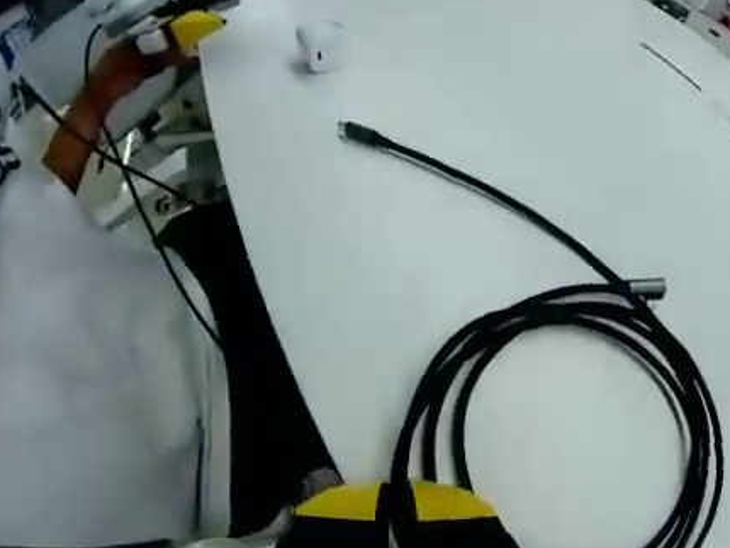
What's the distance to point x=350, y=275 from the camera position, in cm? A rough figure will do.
approximately 17 centimetres
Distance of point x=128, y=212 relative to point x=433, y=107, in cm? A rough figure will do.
approximately 50 centimetres
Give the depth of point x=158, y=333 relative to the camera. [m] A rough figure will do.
approximately 0.32 metres
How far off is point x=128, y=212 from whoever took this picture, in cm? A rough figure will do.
approximately 49 centimetres
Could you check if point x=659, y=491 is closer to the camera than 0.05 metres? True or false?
false
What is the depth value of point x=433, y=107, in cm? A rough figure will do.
approximately 23 centimetres
